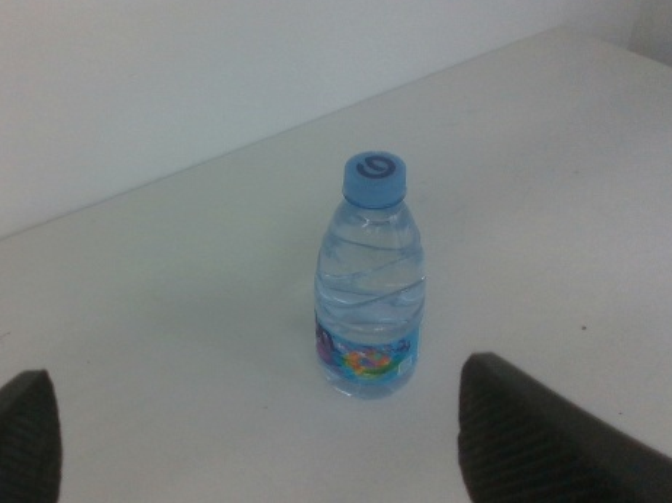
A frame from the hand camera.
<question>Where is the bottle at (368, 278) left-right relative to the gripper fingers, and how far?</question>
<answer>Right: 2.4 in</answer>
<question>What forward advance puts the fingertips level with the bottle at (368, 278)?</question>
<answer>8.3 in</answer>
